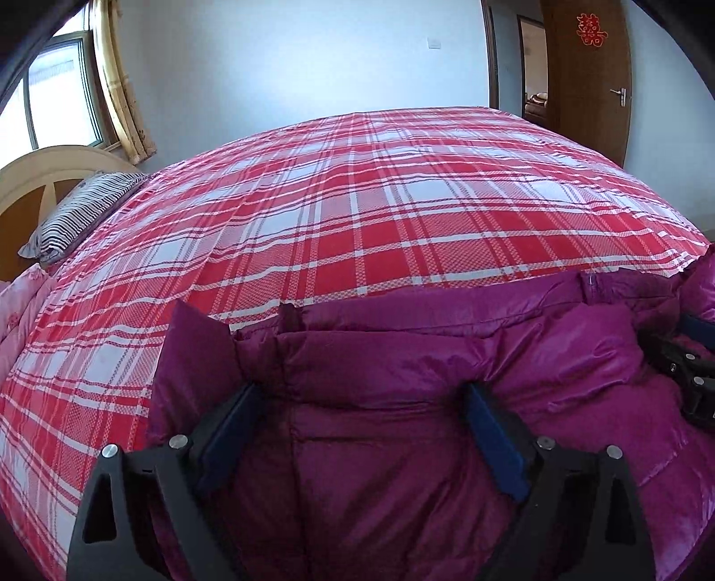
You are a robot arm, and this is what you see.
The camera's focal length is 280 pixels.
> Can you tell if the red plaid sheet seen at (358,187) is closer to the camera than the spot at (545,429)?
no
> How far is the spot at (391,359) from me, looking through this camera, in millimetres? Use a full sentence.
The spot at (391,359) has a depth from the camera of 115 mm.
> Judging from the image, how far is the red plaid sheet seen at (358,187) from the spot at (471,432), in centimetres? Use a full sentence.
The segment joining the red plaid sheet seen at (358,187) and the spot at (471,432) has a length of 24.5 cm.
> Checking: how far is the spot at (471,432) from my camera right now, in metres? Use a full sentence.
The distance from the camera to the spot at (471,432) is 0.099 m.
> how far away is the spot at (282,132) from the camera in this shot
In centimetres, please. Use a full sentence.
The spot at (282,132) is at a depth of 74.4 cm.
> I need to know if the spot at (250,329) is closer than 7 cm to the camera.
no
